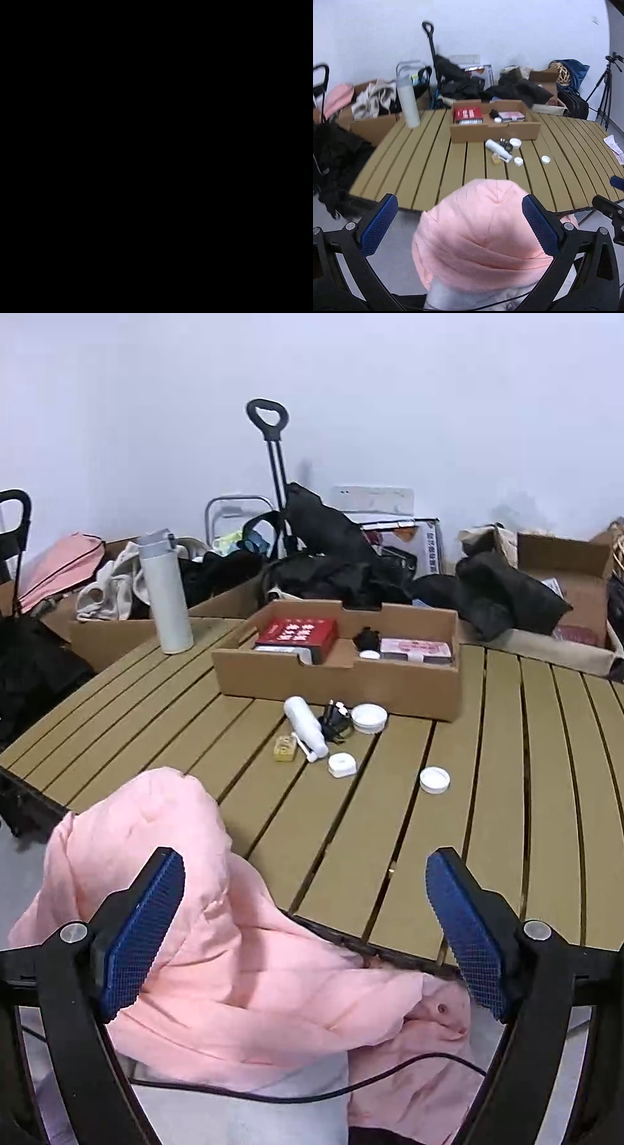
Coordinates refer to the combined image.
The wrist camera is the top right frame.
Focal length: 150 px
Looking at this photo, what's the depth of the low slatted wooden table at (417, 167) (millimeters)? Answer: 418
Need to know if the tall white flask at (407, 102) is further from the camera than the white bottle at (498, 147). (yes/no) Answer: Yes.
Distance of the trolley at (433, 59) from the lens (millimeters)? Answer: 801
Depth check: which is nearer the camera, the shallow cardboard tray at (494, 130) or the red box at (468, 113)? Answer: shallow cardboard tray
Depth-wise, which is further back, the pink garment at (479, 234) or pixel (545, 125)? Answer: pixel (545, 125)
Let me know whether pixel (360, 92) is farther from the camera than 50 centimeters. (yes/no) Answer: Yes.
